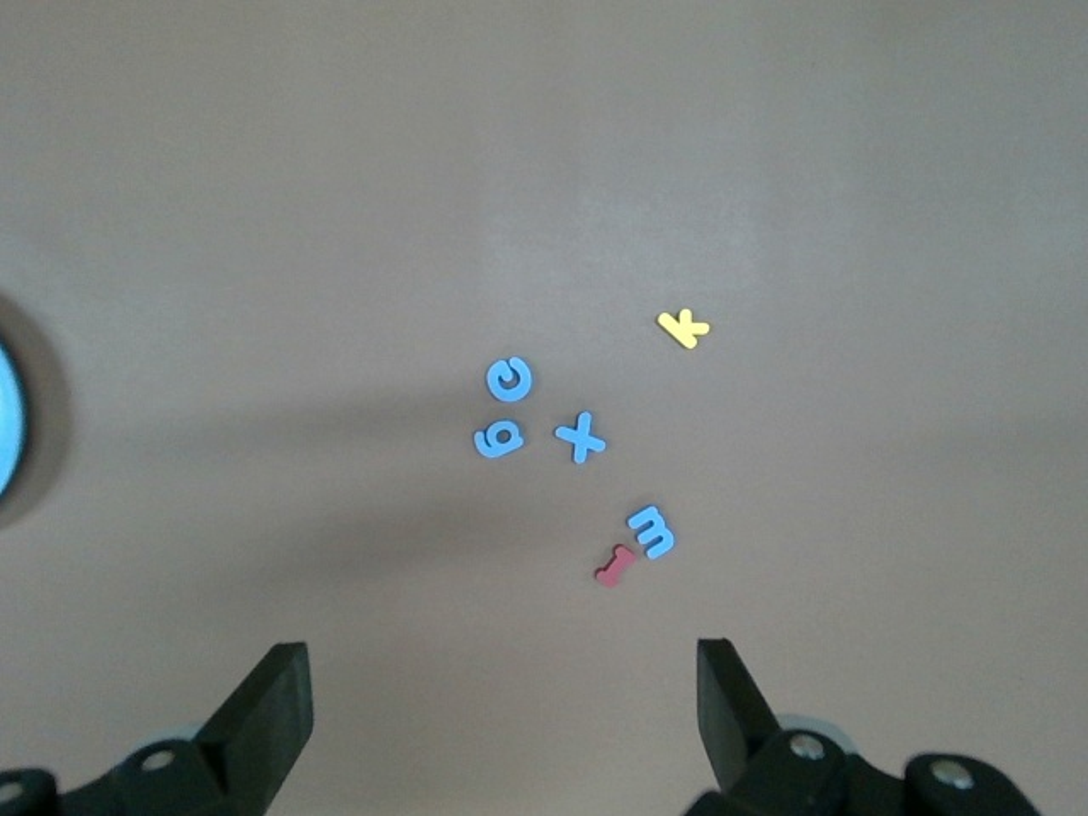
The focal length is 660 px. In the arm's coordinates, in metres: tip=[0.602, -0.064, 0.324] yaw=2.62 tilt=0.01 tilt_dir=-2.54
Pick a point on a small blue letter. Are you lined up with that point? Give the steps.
Small blue letter: at (507, 374)
Going straight down, the gripper lands at: (526, 446)
Offset right in the picture: about -0.012 m
Offset up in the picture: about 0.053 m
Picture right, in the arm's axes = (cos(yaw), sin(yaw)) = (cos(2.62), sin(2.62)) = (-0.867, 0.498)
Picture up, in the arm's axes = (-sin(yaw), cos(yaw)) = (-0.498, -0.867)
Move = offset right * picture right + offset up * picture up = -0.012 * (-0.867, 0.498) + 0.053 * (-0.498, -0.867) = (-0.016, -0.052) m
Goal = tip + move = (0.602, -0.064) + (-0.016, -0.052) = (0.586, -0.116) m
Length of the move = sqrt((-0.016)^2 + (-0.052)^2) = 0.054 m
Lined up (within 0.02 m)? 0.054 >= 0.02, so no
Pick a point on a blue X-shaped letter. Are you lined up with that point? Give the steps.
Blue X-shaped letter: at (580, 437)
Going straight down, the gripper lands at: (526, 446)
Offset right in the picture: about 0.040 m
Offset up in the picture: about 0.007 m
Picture right, in the arm's axes = (cos(yaw), sin(yaw)) = (cos(2.62), sin(2.62)) = (-0.867, 0.498)
Picture up, in the arm's axes = (-sin(yaw), cos(yaw)) = (-0.498, -0.867)
Move = offset right * picture right + offset up * picture up = 0.040 * (-0.867, 0.498) + 0.007 * (-0.498, -0.867) = (-0.038, 0.014) m
Goal = tip + move = (0.602, -0.064) + (-0.038, 0.014) = (0.564, -0.050) m
Length of the move = sqrt((-0.038)^2 + 0.014^2) = 0.040 m
Lined up (within 0.02 m)? 0.040 >= 0.02, so no
